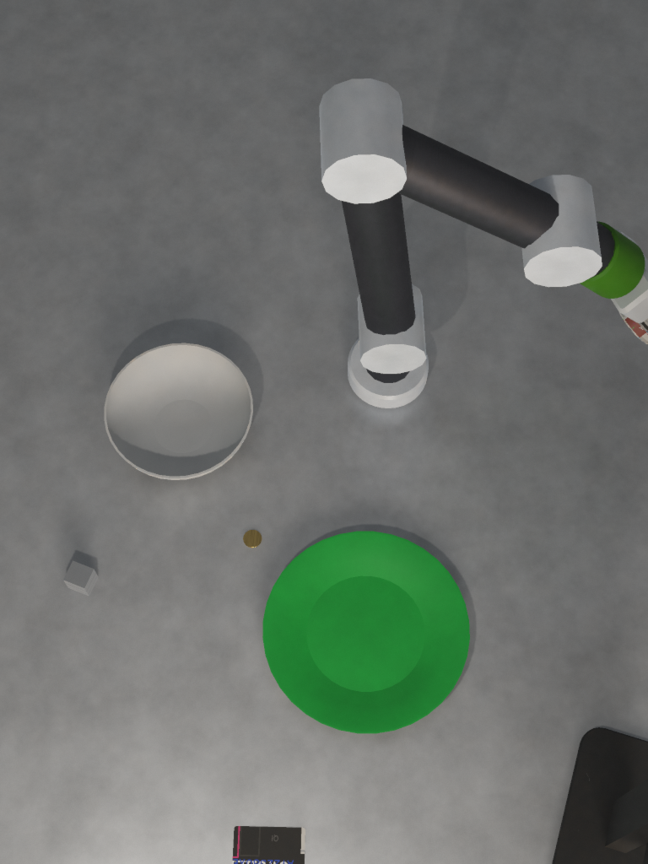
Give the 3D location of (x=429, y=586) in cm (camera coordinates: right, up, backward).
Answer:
(13.7, -20.0, -164.5)

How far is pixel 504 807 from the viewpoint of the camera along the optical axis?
1.546 metres

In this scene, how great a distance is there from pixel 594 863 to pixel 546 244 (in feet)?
2.399

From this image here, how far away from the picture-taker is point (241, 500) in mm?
1707

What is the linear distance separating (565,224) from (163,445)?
0.650m

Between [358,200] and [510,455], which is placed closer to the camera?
[358,200]

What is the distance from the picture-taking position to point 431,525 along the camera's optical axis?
169.2 centimetres

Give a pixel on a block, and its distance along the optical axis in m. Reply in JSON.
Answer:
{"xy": [80, 578], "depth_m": 1.628}

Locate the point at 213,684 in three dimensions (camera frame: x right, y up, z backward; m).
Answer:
(-0.140, -0.319, -1.608)

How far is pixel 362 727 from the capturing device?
5.135ft

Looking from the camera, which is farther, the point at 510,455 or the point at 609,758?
the point at 510,455

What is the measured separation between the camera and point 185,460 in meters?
1.725

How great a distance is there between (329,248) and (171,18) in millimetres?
497

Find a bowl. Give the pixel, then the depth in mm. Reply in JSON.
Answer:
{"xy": [178, 411], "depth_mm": 1756}

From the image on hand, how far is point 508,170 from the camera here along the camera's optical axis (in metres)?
1.920

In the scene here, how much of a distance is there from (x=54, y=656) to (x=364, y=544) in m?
0.421

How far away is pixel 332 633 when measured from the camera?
1.630 m

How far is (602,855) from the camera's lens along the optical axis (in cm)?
151.3

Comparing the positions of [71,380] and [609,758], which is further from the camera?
[71,380]
